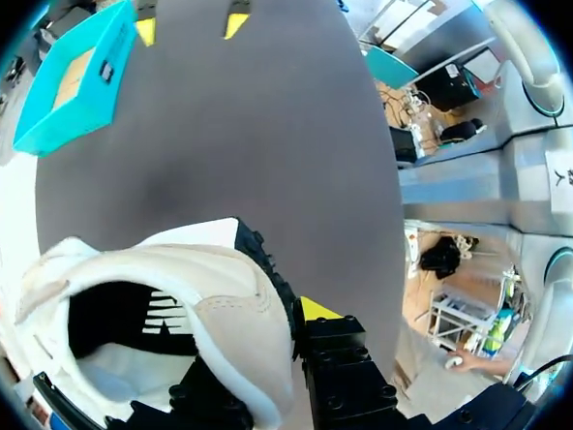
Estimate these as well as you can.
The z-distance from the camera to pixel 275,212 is 37.2cm.
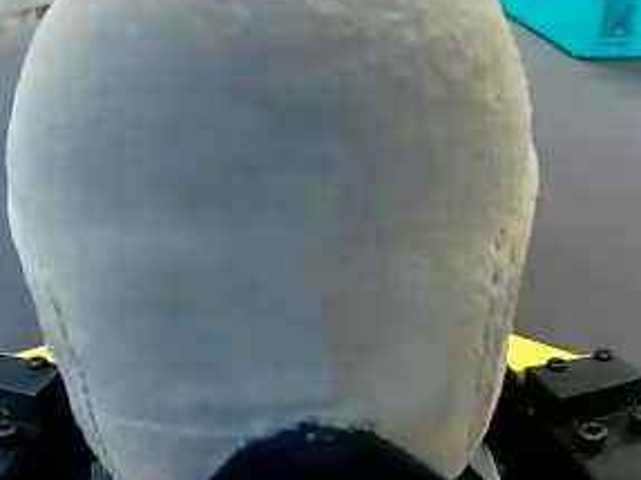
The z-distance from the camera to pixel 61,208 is 4.9cm.
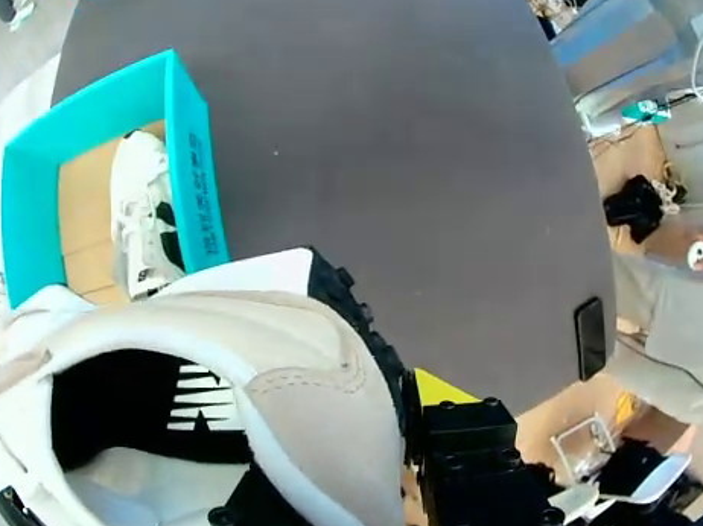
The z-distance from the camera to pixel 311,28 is 39.3cm.
